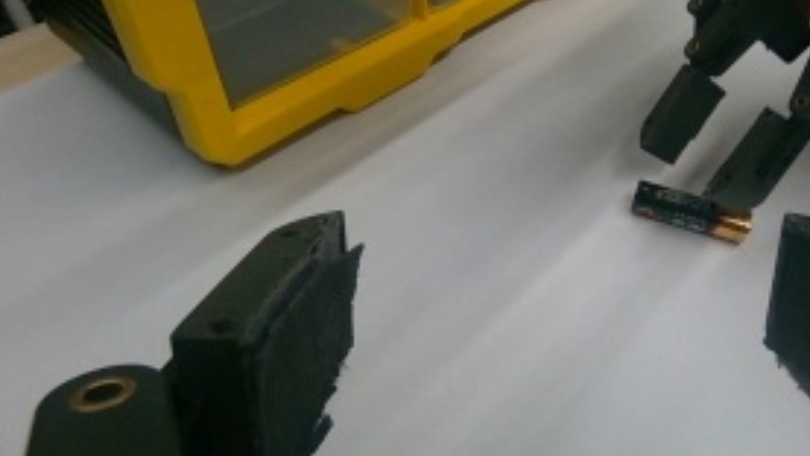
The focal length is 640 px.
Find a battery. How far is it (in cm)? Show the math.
Location: (662, 206)
Endpoints: (634, 194), (749, 230)
Span in the image = √((749 − 634)² + (230 − 194)²) = 121 px
Real span ≈ 5.0 cm
Depth = focal length × real span / span in the image = 640 × 5.0 / 121 = 26.4 cm
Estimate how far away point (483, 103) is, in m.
0.330
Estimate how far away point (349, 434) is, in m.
0.206
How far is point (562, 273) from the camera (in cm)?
25.5
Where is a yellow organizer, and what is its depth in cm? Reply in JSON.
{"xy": [267, 45], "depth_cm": 27.3}
